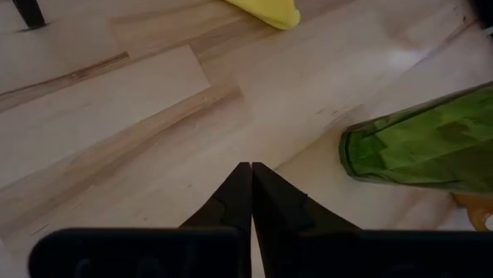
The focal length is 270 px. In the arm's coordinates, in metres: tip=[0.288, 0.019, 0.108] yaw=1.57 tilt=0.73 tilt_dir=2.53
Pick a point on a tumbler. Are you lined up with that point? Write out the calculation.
Tumbler: pixel (426, 144)
Spot straight below the gripper: (173, 185)
Error right in the image ≈ 0.167 m
Error up in the image ≈ 0.028 m
Image right, in the arm's axes = (cos(yaw), sin(yaw)) = (cos(1.57), sin(1.57)) = (0.001, 1.000)
Image up, in the arm's axes = (-sin(yaw), cos(yaw)) = (-1.000, 0.001)
Move = error right × image right + error up × image up = 0.167 × (0.001, 1.000) + 0.028 × (-1.000, 0.001) = (-0.028, 0.167) m
Goal = tip + move = (0.288, 0.019) + (-0.028, 0.167) = (0.260, 0.186) m
Length of the move = √((-0.028)² + 0.167²) = 0.169 m
Lined up (within 0.02 m)? 0.169 ≥ 0.02, so no
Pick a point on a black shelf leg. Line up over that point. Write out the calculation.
Black shelf leg: pixel (20, 1)
Spot straight below the gripper: (173, 185)
Error right in the image ≈ -0.107 m
Error up in the image ≈ 0.105 m
Image right, in the arm's axes = (cos(yaw), sin(yaw)) = (cos(1.57), sin(1.57)) = (0.001, 1.000)
Image up, in the arm's axes = (-sin(yaw), cos(yaw)) = (-1.000, 0.001)
Move = error right × image right + error up × image up = -0.107 × (0.001, 1.000) + 0.105 × (-1.000, 0.001) = (-0.105, -0.107) m
Goal = tip + move = (0.288, 0.019) + (-0.105, -0.107) = (0.183, -0.088) m
Length of the move = √((-0.105)² + (-0.107)²) = 0.150 m
Lined up to begin with (within 0.02 m)? 0.150 ≥ 0.02, so no
